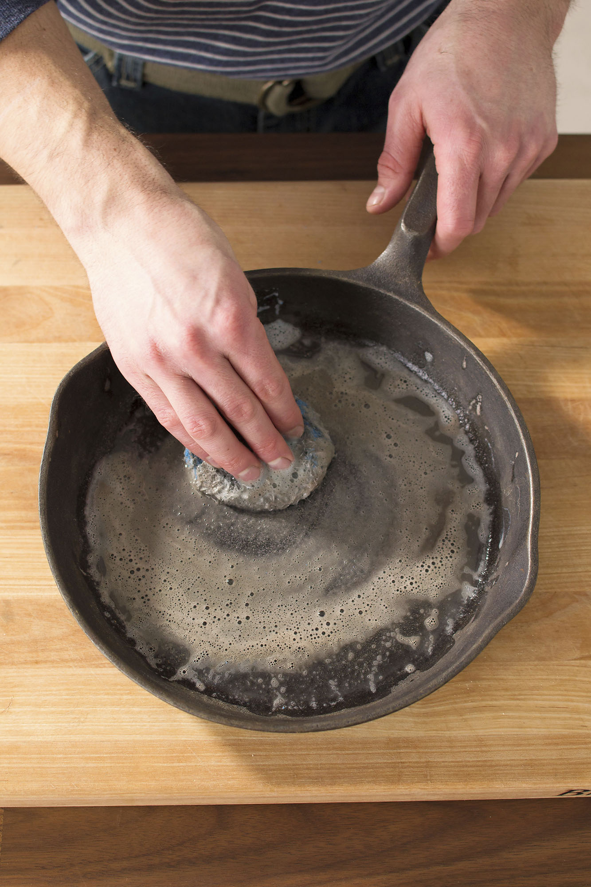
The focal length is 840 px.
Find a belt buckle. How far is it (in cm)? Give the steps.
Pixel: (282, 96)
Endpoints: (258, 96), (318, 100)
Size in the image = sqrt((318 - 258)^2 + (100 - 96)^2) = 60 px
Real size: about 4.2 cm
Depth = focal length * real size / size in the image = 840 * 4.2 / 60 = 58.8 cm
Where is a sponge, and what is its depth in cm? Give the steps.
Pixel: (272, 480)
Endpoints: (201, 491), (334, 449)
Size in the image = sqrt((334 - 201)^2 + (491 - 449)^2) = 139 px
Real size: about 7.8 cm
Depth = focal length * real size / size in the image = 840 * 7.8 / 139 = 47.1 cm
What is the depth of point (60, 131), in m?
0.424
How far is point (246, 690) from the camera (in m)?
0.434
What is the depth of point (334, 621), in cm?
45.0
